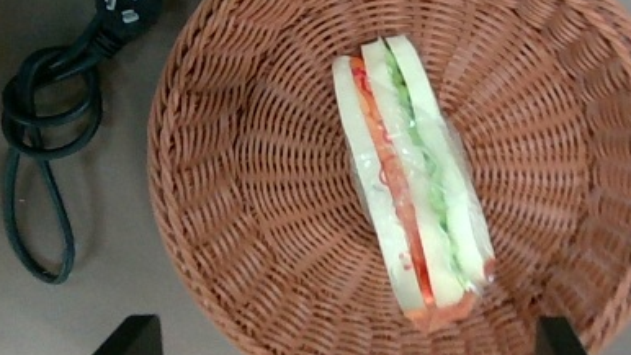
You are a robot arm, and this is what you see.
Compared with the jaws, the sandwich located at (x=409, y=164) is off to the right.
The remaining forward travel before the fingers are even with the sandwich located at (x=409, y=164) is 152 millimeters.
